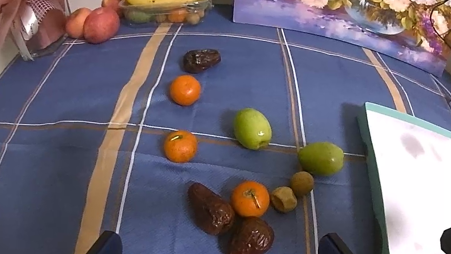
Compared with the green fruit at (321, 158), the dark wrinkled date at (250, 239) sits to the left in the photo.
Left/right direction to push the lone date at (202, 60) to the green fruit at (321, 158): right.
Measured along the camera's axes, the move that sends the orange at (250, 198) to where the green fruit at (321, 158) is comes to 79 millimeters right, 36 millimeters up and 23 millimeters forward.
